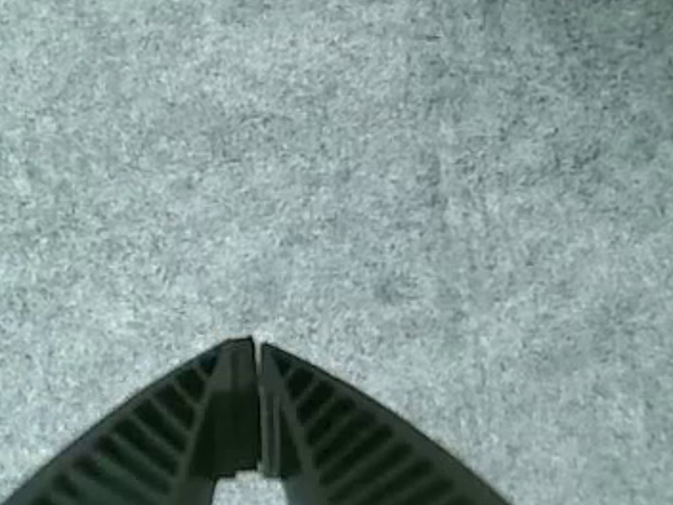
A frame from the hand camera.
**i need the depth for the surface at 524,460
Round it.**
10 in

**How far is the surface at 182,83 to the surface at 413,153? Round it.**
3 in

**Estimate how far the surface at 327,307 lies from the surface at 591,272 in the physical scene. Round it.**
3 in

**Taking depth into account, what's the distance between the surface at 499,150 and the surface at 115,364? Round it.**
5 in

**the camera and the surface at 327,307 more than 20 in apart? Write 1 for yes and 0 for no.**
0

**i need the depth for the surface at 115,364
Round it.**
11 in

